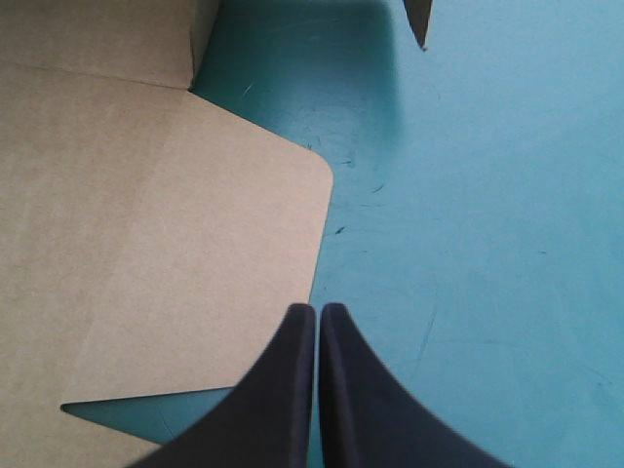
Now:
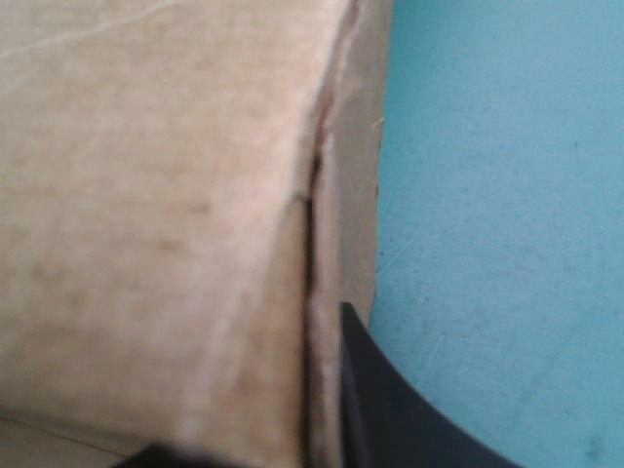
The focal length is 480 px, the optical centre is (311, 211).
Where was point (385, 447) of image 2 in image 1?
on the gripper
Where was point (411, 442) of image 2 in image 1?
on the gripper
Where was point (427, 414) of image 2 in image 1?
on the gripper
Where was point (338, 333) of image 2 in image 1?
on the gripper
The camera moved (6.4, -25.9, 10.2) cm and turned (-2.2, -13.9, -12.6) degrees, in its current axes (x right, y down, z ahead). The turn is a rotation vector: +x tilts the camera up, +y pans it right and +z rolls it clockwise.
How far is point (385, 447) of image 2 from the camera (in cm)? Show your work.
Match in image 1: it moves with the camera, so can't triangulate
Depth by eye ≈ 6.4 cm
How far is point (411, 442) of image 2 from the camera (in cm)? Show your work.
Match in image 1: it moves with the camera, so can't triangulate
Depth by eye ≈ 6.5 cm
